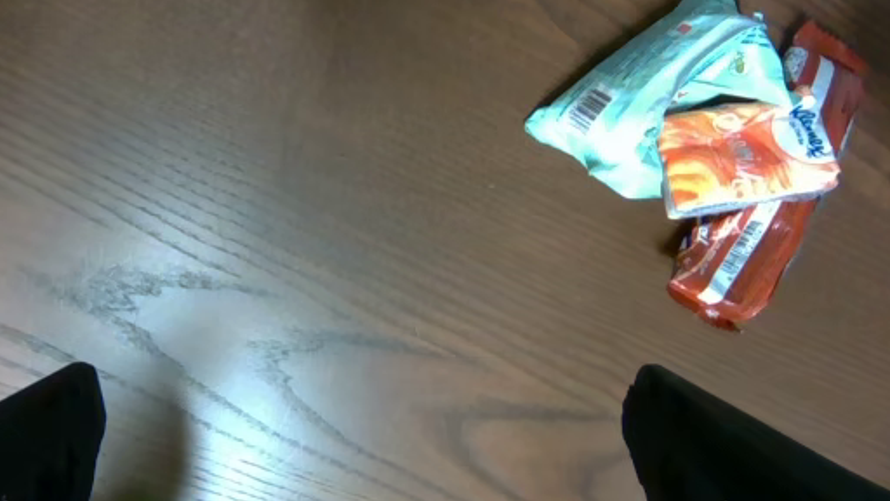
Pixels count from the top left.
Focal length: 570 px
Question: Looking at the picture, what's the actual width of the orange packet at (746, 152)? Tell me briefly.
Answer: I'd say 4.8 centimeters.

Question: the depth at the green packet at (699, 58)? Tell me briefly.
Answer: It's 26.2 centimeters away.

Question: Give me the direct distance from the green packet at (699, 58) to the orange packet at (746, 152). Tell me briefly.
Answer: Just about 5.3 centimeters.

